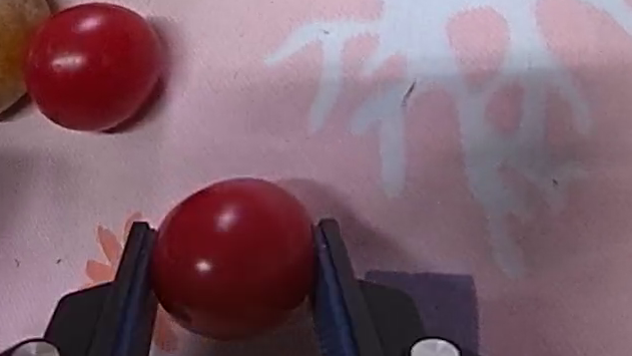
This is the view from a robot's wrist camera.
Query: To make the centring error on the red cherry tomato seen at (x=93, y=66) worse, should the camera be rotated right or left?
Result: Right.
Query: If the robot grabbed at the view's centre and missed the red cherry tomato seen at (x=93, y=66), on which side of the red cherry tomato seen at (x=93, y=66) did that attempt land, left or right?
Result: Right.
